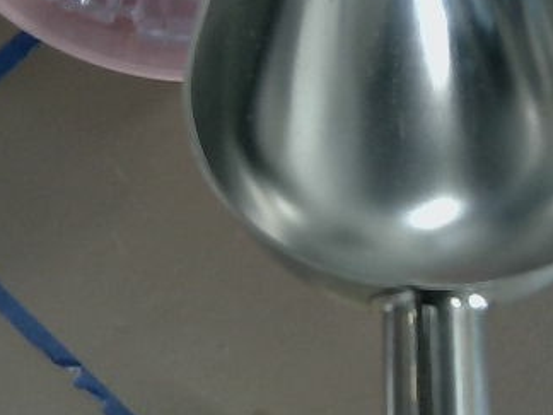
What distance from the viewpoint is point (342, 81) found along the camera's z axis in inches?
5.47

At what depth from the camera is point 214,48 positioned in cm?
14.6

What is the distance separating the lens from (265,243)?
137mm

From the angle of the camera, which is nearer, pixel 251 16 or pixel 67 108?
pixel 251 16

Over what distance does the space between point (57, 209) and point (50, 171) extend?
0.058 ft

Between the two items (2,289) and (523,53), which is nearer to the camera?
(523,53)

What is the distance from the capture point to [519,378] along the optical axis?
0.391m

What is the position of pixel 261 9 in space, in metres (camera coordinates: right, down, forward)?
(-0.003, -0.037, 0.148)

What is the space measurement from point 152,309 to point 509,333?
0.175m

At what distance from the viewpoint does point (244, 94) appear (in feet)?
0.468

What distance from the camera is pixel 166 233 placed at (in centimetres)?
38.0

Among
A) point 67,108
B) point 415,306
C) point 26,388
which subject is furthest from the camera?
point 26,388

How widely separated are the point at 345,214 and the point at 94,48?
6.60 inches

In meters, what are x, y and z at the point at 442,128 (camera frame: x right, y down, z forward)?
(0.028, -0.013, 0.133)

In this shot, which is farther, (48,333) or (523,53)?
(48,333)

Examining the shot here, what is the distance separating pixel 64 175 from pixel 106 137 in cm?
2.6

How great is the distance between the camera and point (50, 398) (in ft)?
1.303

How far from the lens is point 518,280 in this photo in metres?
0.127

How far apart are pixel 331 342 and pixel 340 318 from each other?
0.013m

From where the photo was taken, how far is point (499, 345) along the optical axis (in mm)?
387

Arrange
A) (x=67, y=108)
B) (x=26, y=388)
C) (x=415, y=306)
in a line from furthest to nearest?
(x=26, y=388) → (x=67, y=108) → (x=415, y=306)

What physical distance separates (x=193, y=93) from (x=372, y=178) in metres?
0.037

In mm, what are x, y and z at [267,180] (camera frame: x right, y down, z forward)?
(-2, -5, 137)
